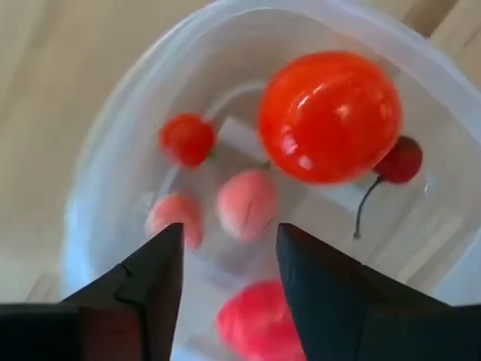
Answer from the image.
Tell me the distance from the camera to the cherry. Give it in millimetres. ~143 mm
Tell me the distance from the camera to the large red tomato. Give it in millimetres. ~116 mm
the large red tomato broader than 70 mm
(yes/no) No
